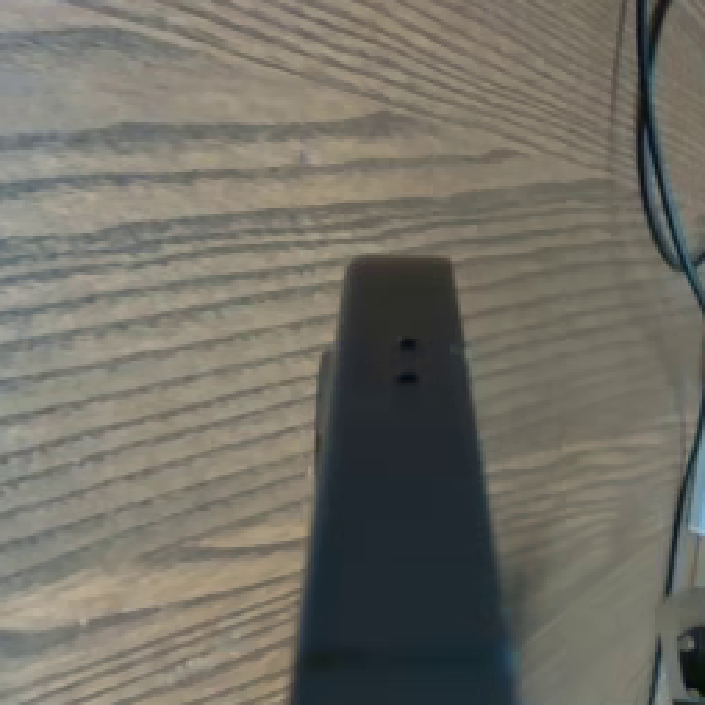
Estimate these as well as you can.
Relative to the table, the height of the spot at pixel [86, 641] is 0 millimeters.
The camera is 171 millimeters above the table.
